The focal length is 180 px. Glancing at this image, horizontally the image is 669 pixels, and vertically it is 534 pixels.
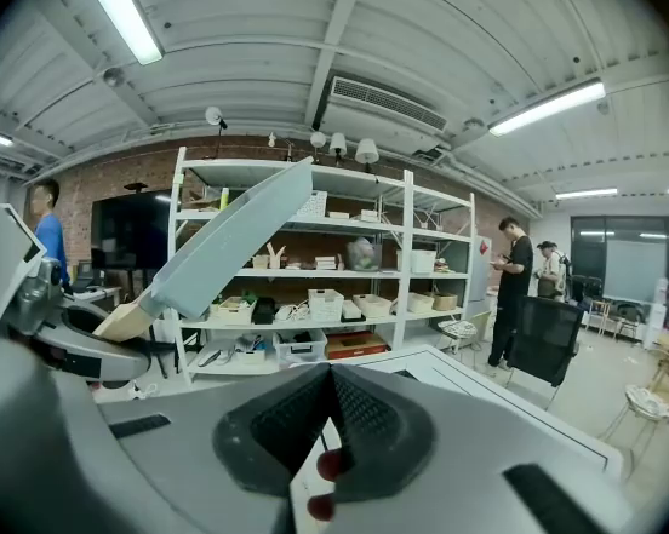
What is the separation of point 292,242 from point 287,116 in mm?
1665

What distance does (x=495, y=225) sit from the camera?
2.940 m

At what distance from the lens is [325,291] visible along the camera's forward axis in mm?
1810

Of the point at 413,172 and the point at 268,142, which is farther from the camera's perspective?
the point at 413,172

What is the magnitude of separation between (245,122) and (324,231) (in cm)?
157.7

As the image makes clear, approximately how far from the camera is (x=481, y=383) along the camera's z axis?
0.421 m

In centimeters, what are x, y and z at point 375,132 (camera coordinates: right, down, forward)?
(46.9, -154.5, 182.7)

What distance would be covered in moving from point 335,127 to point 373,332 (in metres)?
2.520

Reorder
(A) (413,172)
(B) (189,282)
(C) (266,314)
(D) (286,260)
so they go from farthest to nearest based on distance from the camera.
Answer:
(A) (413,172), (D) (286,260), (C) (266,314), (B) (189,282)

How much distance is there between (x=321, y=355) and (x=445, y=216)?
2.683 meters

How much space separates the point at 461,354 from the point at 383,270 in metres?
1.613

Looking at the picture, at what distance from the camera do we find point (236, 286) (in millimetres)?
1861

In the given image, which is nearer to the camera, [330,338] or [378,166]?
[330,338]

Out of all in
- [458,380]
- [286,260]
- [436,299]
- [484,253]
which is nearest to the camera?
[458,380]

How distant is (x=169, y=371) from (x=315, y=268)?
6.077 feet

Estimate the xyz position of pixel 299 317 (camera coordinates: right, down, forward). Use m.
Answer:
(-0.290, 0.428, 1.483)

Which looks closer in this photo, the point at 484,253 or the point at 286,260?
the point at 286,260

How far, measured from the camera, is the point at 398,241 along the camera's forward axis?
1.750 m

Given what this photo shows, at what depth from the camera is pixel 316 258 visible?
151.6cm

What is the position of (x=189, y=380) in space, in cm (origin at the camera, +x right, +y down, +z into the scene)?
(-129.9, 101.1, 119.7)

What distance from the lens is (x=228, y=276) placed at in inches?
4.88

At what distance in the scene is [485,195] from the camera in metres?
2.824

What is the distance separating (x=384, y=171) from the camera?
2.264 m
